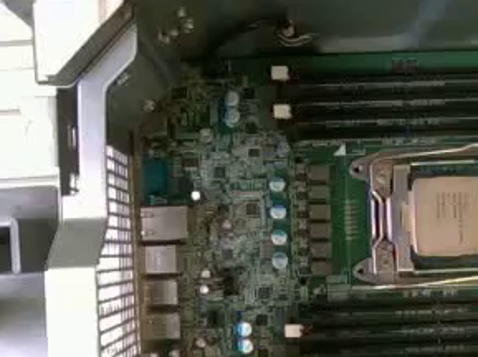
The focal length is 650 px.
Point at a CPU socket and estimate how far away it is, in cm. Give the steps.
Position in the image: (445, 204)
Endpoints: (442, 150), (445, 283)
Span in pixels = √((445 − 442)² + (283 − 150)²) = 133 px
Physical span ≈ 7.3 cm
Distance from the camera = focal length × physical span / span in pixels = 650 × 7.3 / 133 = 35.7 cm
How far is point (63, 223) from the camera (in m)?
0.222
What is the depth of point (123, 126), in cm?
29.3
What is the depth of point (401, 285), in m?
0.356
